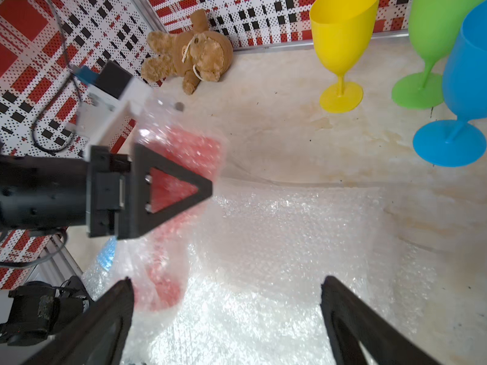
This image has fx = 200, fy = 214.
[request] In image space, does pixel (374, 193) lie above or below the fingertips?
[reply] above
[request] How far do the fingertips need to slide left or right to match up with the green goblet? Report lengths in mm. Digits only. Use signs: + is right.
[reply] 234
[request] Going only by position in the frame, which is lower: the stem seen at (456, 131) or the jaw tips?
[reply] the jaw tips
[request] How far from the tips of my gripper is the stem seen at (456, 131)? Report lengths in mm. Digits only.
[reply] 395
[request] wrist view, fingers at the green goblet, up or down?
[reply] up
